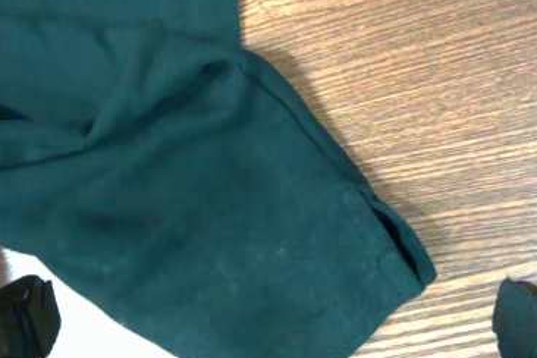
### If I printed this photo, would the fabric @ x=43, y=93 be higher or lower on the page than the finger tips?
higher

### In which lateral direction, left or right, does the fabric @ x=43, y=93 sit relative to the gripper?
left

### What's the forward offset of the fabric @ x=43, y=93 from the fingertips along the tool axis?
14.8 cm

